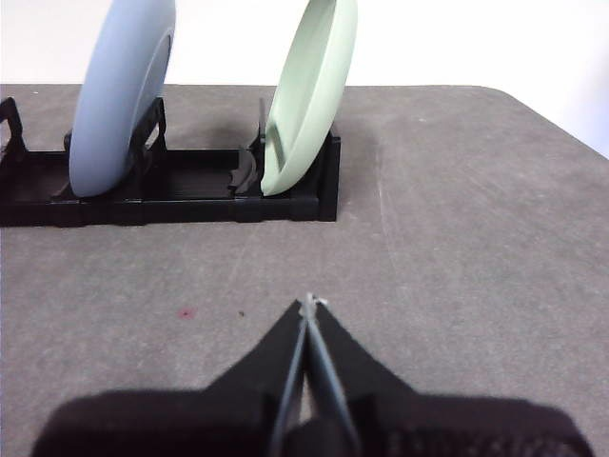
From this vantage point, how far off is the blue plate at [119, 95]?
approx. 28.8 cm
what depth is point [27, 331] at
approx. 26.8 cm
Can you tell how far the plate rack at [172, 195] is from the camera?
approx. 40.5 cm
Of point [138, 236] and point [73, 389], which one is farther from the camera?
point [138, 236]
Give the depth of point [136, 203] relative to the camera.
approx. 36.1 cm
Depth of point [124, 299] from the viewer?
approx. 29.5 cm
